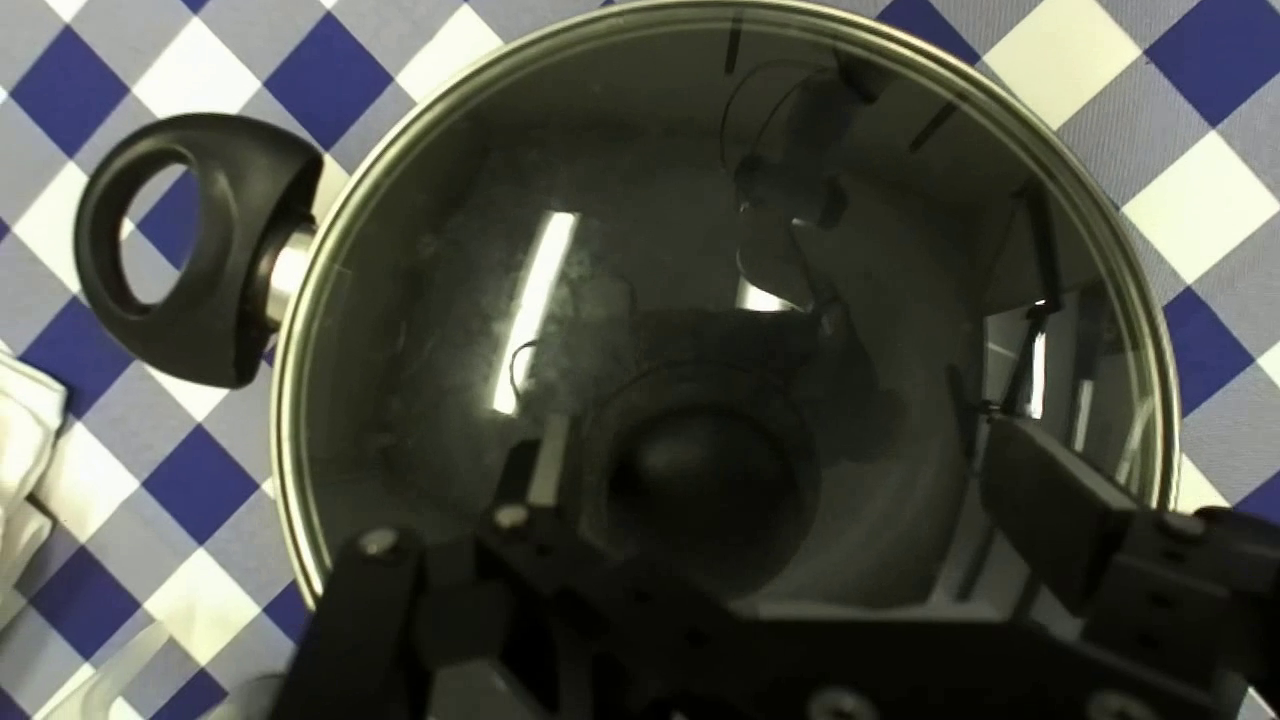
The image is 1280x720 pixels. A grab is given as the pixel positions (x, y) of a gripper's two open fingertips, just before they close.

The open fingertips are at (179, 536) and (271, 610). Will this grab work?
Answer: No

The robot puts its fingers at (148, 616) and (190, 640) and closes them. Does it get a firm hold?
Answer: Yes

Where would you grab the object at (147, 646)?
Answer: [[143, 608], [196, 650]]

